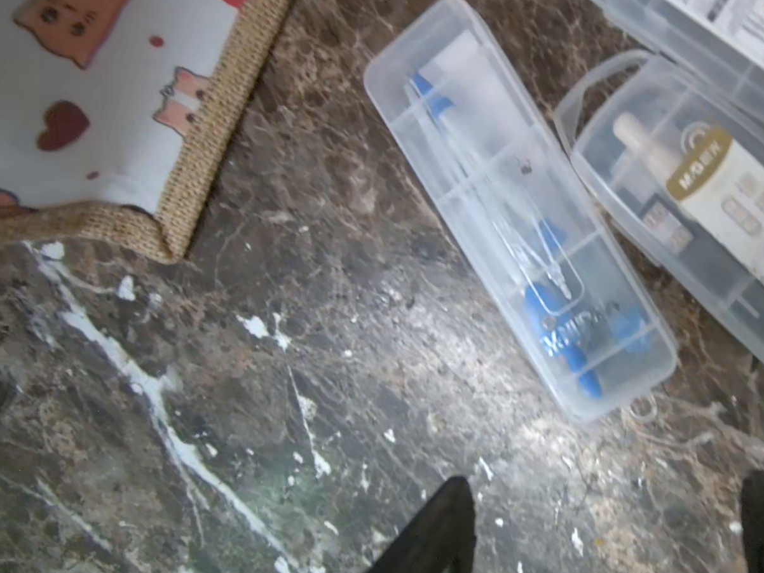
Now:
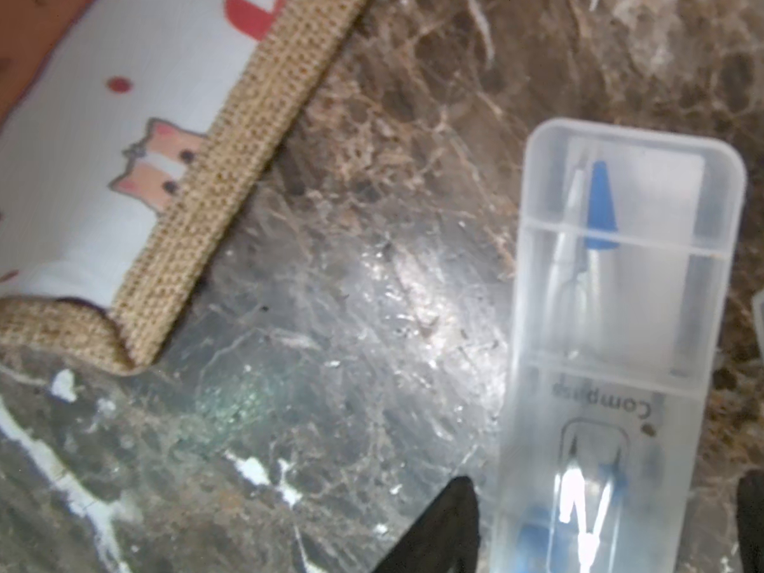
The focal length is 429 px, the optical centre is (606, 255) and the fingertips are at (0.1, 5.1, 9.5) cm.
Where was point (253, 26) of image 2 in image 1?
[235, 0]
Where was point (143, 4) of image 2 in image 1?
out of view
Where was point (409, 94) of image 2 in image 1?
[335, 28]
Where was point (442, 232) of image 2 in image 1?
[365, 117]
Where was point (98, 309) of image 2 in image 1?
[148, 214]
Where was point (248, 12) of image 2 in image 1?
out of view
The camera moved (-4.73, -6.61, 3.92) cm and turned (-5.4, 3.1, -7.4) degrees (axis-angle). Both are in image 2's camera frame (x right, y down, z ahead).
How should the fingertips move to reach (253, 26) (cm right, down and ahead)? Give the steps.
Same point in image 1: (235, 0)
Lens distortion: small, but non-square pixels can throw off triangulation
Depth by eye: about 9.3 cm
Right of the camera: about -7.7 cm
Down from the camera: about -4.7 cm
Offset = (right, down, depth) - fingertips = (-7.7, -4.7, 9.3) - (0.1, 5.1, 9.5) = (-7.8, -9.8, -0.2) cm
Would the fingertips close on that exact spot? no
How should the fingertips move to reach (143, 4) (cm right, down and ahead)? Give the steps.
Same point in image 1: out of view, so can't triangulate
Depth by eye: about 8.1 cm
Right of the camera: about -8.8 cm
Down from the camera: about -4.4 cm
Offset = (right, down, depth) - fingertips = (-8.8, -4.4, 8.1) - (0.1, 5.1, 9.5) = (-8.9, -9.5, -1.4) cm
Would the fingertips close on that exact spot? no
